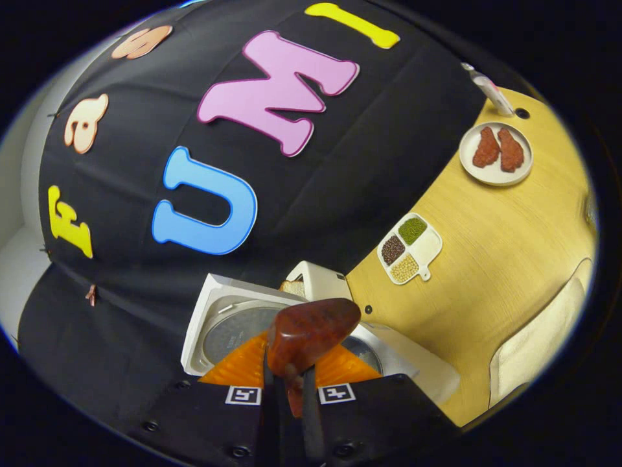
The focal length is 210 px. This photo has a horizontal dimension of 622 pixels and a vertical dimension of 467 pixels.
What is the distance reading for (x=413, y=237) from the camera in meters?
0.467

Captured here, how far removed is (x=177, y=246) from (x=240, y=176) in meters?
0.302

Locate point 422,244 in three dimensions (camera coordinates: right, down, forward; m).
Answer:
(0.257, 0.028, 0.429)

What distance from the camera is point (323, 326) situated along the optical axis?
0.076m

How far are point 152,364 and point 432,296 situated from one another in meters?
1.181

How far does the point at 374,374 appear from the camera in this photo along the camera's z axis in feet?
0.247

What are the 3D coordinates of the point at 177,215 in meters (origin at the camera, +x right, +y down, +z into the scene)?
(-0.359, -0.060, 0.484)

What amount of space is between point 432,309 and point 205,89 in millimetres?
761

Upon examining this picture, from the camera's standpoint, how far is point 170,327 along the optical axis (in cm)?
61.2

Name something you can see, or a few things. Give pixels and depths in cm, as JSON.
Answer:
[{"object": "spoon", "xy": [311, 334], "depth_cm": 7.3}]

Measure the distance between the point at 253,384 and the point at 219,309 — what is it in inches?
8.04

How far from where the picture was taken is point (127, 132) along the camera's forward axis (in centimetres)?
33.7

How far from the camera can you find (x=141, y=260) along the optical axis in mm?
500

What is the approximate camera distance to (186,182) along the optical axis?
454 millimetres

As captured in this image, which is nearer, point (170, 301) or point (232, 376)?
point (232, 376)

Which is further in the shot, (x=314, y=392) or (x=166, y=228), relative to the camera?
(x=166, y=228)

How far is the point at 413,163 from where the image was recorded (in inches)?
20.56

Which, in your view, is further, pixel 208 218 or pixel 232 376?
pixel 208 218
